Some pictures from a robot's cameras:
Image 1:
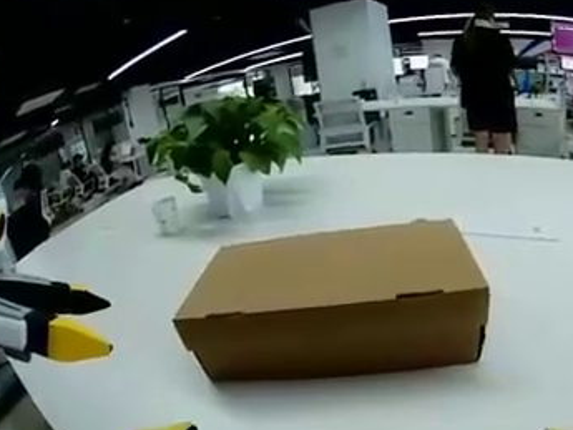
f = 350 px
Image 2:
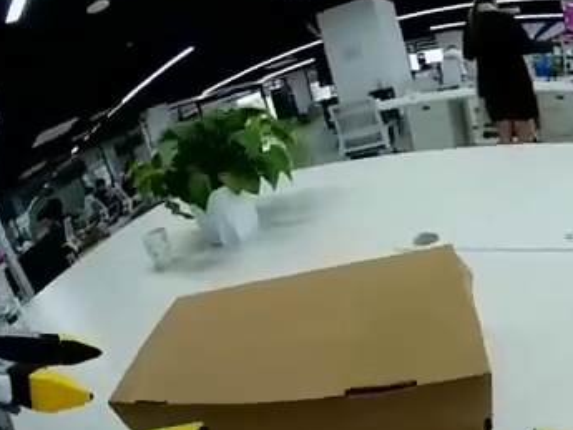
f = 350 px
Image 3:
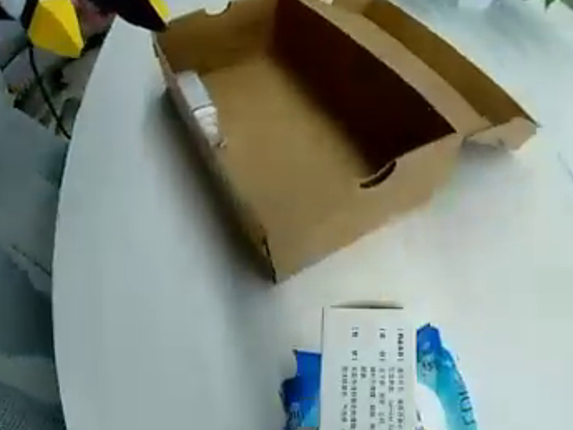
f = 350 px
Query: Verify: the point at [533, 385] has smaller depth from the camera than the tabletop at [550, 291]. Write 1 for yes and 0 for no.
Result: 1
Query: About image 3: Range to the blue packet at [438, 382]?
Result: Somewhere near 18.8cm.
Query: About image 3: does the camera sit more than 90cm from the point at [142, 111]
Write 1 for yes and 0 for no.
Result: 0
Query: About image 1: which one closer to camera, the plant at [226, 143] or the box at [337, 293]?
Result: The box is in front.
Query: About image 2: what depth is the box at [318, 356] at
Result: That's 20.9cm.
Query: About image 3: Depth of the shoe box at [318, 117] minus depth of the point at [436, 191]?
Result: by 4.8cm
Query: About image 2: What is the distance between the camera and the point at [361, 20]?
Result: The point at [361, 20] sits about 485.2cm away.
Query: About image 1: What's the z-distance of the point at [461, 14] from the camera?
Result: About 493.7cm.
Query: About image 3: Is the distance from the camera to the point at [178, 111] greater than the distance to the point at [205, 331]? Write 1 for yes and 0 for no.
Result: 1
